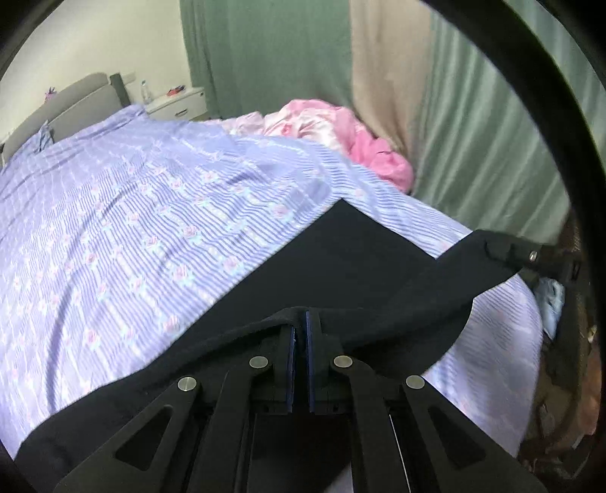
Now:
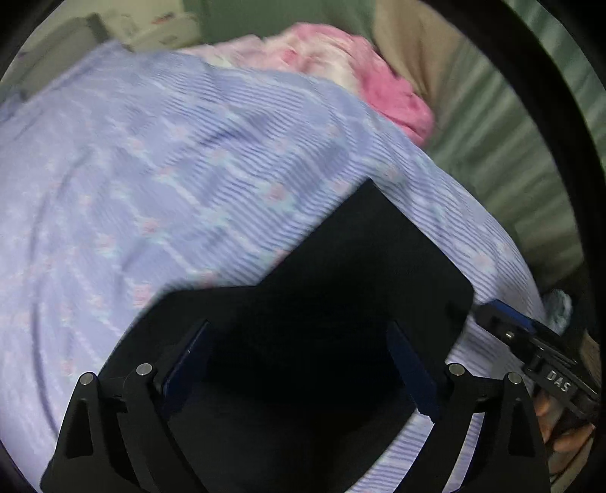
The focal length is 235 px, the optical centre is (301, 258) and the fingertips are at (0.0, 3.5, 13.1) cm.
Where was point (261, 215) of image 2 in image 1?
[270, 224]
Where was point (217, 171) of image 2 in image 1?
[239, 199]
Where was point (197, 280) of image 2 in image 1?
[224, 263]
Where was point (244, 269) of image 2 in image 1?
[259, 254]
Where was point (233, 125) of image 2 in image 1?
[250, 171]
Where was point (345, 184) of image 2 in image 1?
[328, 205]
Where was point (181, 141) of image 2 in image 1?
[212, 181]
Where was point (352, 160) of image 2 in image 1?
[333, 192]
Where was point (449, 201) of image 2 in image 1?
[409, 210]
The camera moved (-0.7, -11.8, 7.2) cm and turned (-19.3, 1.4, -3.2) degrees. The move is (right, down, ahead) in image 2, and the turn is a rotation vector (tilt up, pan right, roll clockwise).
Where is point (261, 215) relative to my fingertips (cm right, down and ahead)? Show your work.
Match in image 1: (270, 224)
Lens distortion: small
With the camera's turn undone = (270, 224) rotated by (19.3, -1.4, 3.2) degrees = (265, 133)
Shift in y = 133 - 215 = -82 px
Pixels from centre = 133 - 258 = -125 px
Depth = (focal length * move down - pixels from centre * move ahead) / shift = (235 * (-11.8) - (-125) * 7.2) / (-82) = (-2773 - (-900)) / (-82) = -1873 / (-82) = 22.8 cm
Right of the camera = (x - centre x) * depth / focal length = (261 - 301) * 22.8 / 235 = -3.9 cm
Down from the camera = (y - centre y) * depth / focal length = (215 - 258) * 22.8 / 235 = -4.2 cm
Offset = (right, down, depth) - fingertips = (-3.9, -4.2, 22.8) - (0.0, 3.5, 13.1) = (-3.9, -7.7, 9.7) cm
Between the fingers? no
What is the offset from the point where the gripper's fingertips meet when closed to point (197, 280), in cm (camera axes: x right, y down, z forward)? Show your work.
Match in image 1: (224, 263)
Lens distortion: small
With the camera's turn undone = (224, 263) rotated by (19.3, -1.4, 3.2) degrees = (215, 176)
Shift in y = 176 - 280 = -104 px
Pixels from centre = 176 - 258 = -82 px
Depth = (focal length * move down - pixels from centre * move ahead) / shift = (235 * (-11.8) - (-82) * 7.2) / (-104) = (-2773 - (-590.4)) / (-104) = -2182.6 / (-104) = 21.0 cm
Right of the camera: about -10.0 cm
Down from the camera: about 2.0 cm
Offset = (right, down, depth) - fingertips = (-10.0, 2.0, 21.0) - (0.0, 3.5, 13.1) = (-10.0, -1.5, 7.9) cm
Between the fingers? no
